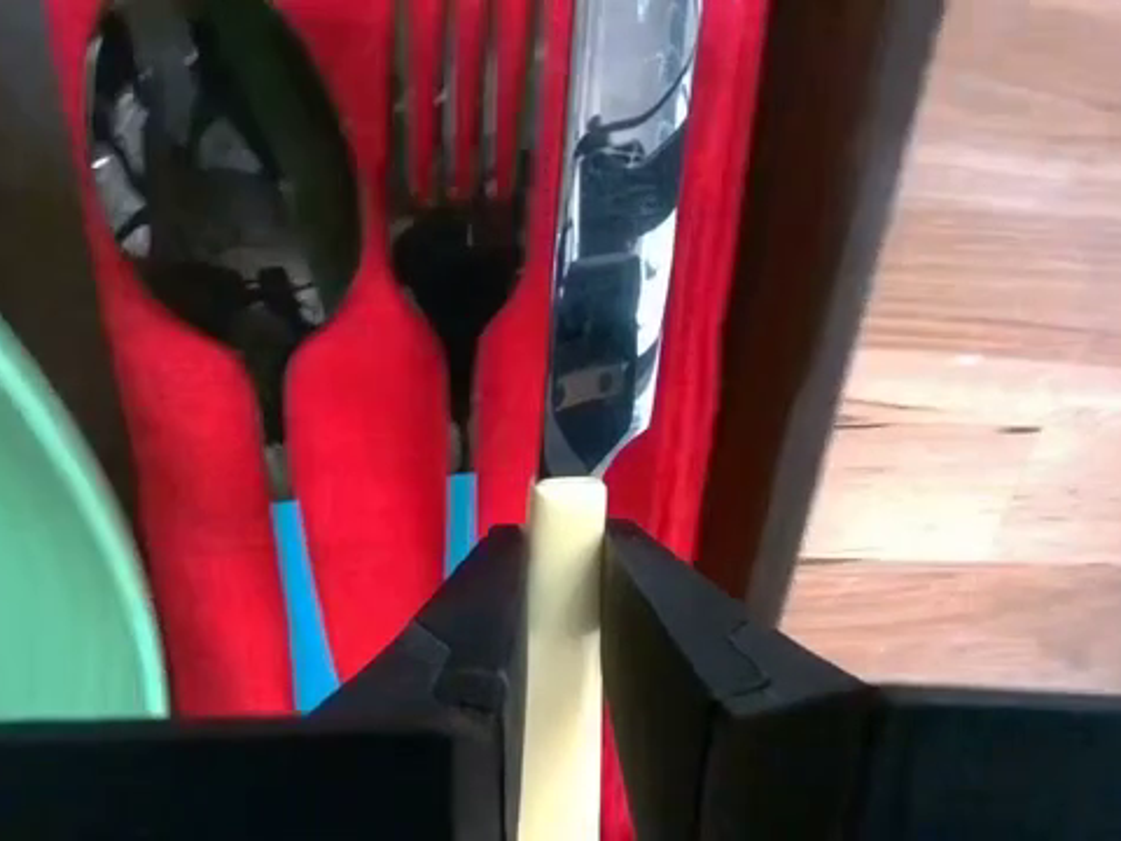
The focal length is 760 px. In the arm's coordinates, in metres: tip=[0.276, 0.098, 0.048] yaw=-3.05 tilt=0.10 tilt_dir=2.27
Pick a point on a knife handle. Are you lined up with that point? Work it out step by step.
Knife handle: pixel (566, 666)
Going straight down, the gripper lands at: (521, 411)
Gap right in the image ~ 0.000 m
Gap up in the image ~ -0.009 m
Image right, in the arm's axes = (cos(yaw), sin(yaw)) = (cos(-3.05), sin(-3.05)) = (-0.996, -0.091)
Image up, in the arm's axes = (-sin(yaw), cos(yaw)) = (0.091, -0.996)
Move = gap right * image right + gap up * image up = 0.000 * (-0.996, -0.091) + (-0.009) * (0.091, -0.996) = (-0.001, 0.009) m
New position = tip + move = (0.276, 0.098) + (-0.001, 0.009) = (0.275, 0.107) m
Length of the move = sqrt((-0.001)**2 + 0.009**2) = 0.009 m
Lined up (within 0.02 m)? 0.009 < 0.02, so yes
